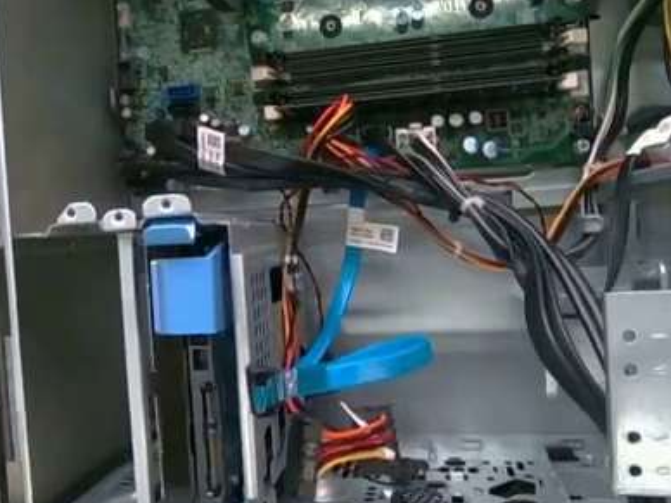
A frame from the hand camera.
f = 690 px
Find which of the surface at x=616, y=379 and the surface at x=35, y=272 lies farther from the camera.
The surface at x=35, y=272.
Find which of the surface at x=80, y=59 and the surface at x=249, y=450 lies farther from the camera.
The surface at x=80, y=59.
Find which of the surface at x=246, y=90 and the disk at x=208, y=427 lies farther from the camera.
The surface at x=246, y=90.
Find which of the surface at x=26, y=343 and the surface at x=184, y=191 lies farther from the camera.
The surface at x=184, y=191.
If you measured straight from the disk at x=208, y=427 to the surface at x=616, y=379 with a ruler, what would you get?
About 0.131 metres.
what's the real distance the surface at x=26, y=343 to the surface at x=249, y=450
About 0.101 metres.
